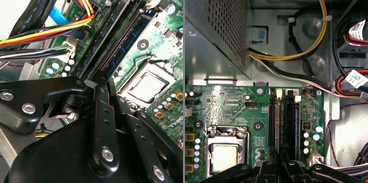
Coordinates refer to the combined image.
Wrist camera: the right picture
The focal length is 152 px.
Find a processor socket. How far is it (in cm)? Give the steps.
Pixel: (225, 150)
Opposite edges: (206, 151), (248, 151)
Size in pixels = 248 − 206 = 42 px
Physical size ≈ 5.0 cm
Depth = focal length × physical size ÷ size in pixels = 152 × 5.0 ÷ 42 = 18.1 cm
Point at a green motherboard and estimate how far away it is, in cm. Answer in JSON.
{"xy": [223, 103], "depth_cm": 18.9}
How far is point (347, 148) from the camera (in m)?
0.19
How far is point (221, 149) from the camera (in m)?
0.18
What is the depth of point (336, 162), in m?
0.19
